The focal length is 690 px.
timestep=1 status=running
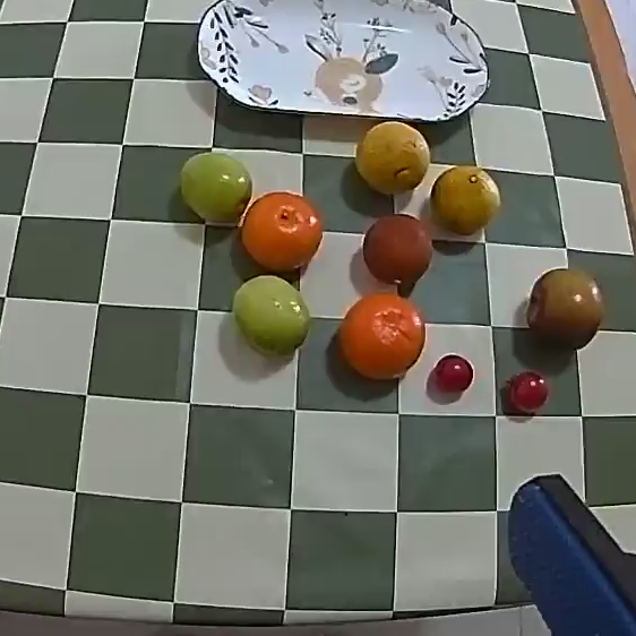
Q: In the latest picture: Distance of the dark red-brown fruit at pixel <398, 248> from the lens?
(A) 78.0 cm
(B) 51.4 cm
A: (B) 51.4 cm
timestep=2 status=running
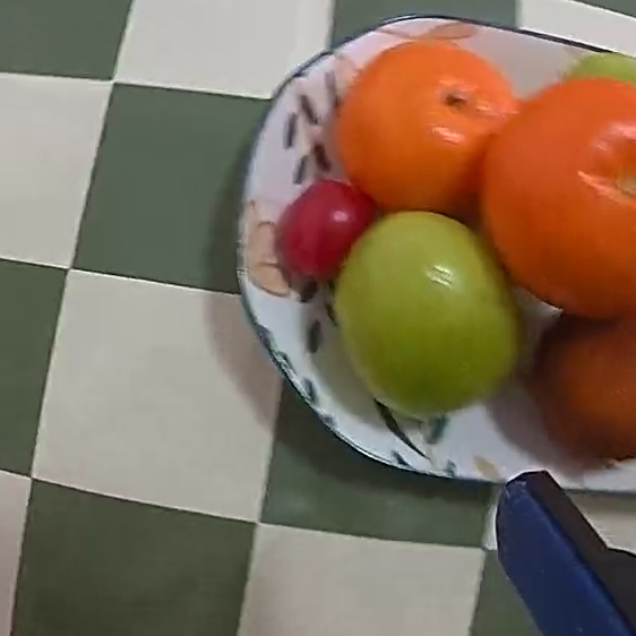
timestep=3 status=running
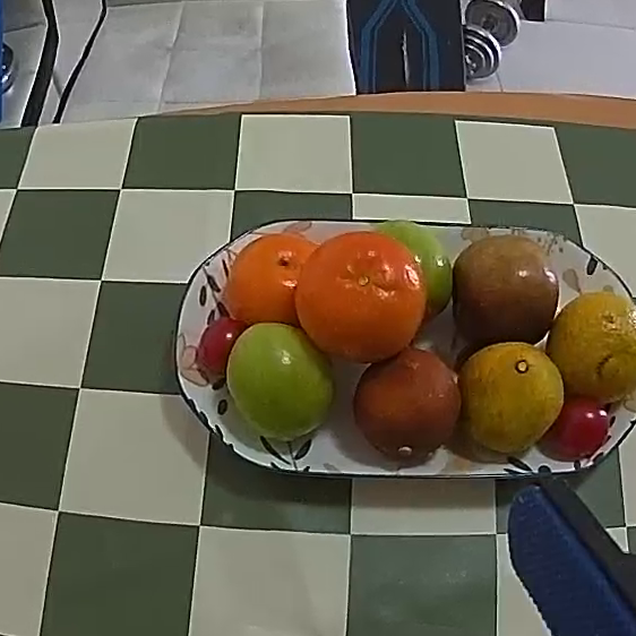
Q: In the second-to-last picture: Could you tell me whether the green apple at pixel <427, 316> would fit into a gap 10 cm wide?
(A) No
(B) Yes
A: (B) Yes
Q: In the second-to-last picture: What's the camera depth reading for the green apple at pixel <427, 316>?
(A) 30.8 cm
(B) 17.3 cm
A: (B) 17.3 cm
